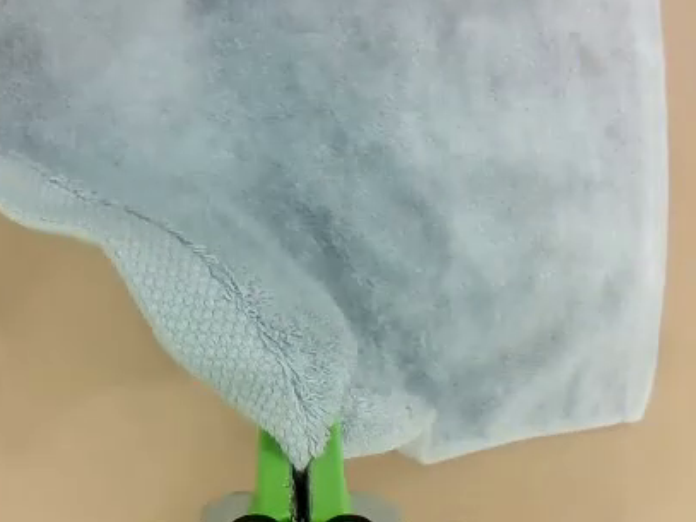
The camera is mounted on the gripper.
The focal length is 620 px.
What's the spatial distance between the spot at pixel (141, 406) and the spot at pixel (643, 62) in millimetres? Just the number. 299
Camera-to-spot at pixel (481, 466) range in millimetres? Just the number. 315
Give me the depth of the spot at pixel (230, 476). Measure in millimetres. Just the number. 288
Can you tell how far the spot at pixel (141, 406) is from the camera in millimetres? Just the number. 271
